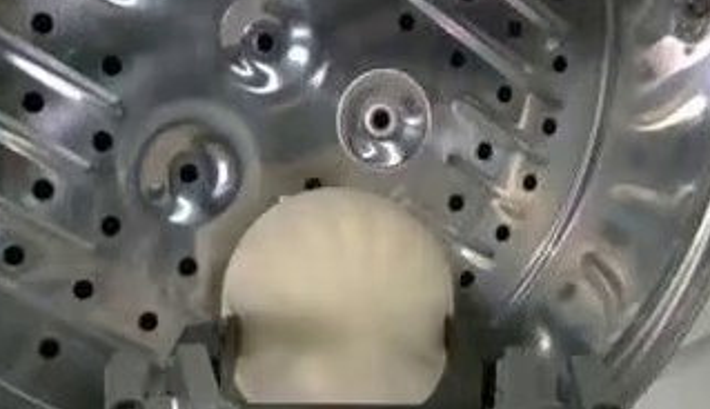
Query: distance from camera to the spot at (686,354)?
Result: It's roughly 53.9 cm from the lens.
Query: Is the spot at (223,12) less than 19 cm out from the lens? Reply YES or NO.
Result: NO
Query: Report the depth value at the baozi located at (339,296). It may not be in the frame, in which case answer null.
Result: The baozi located at (339,296) sits about 23.2 cm away.
